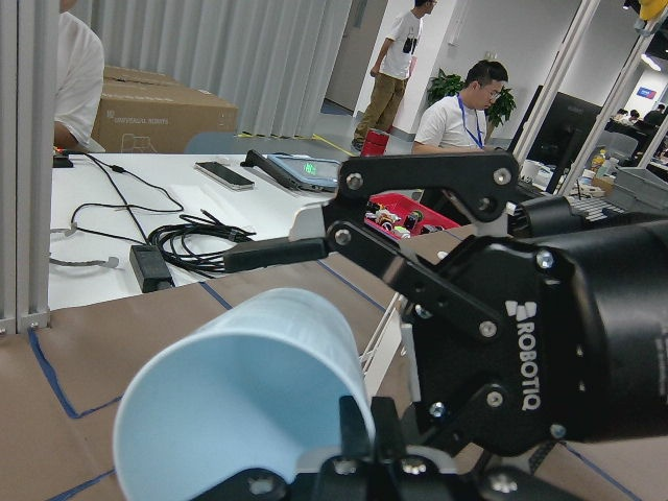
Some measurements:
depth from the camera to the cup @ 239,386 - 19.2 cm
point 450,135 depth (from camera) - 269.2 cm
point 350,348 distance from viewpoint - 16.8 cm
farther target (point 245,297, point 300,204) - point 300,204
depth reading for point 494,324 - 16.3 cm
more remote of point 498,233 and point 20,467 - point 20,467
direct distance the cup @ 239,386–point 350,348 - 5.4 cm
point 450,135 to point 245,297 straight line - 223.8 cm
